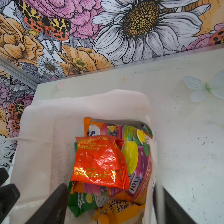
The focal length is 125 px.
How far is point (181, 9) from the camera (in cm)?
31.1
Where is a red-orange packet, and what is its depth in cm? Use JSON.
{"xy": [99, 161], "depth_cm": 19.0}
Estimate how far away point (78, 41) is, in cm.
44.2
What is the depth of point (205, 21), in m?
0.331
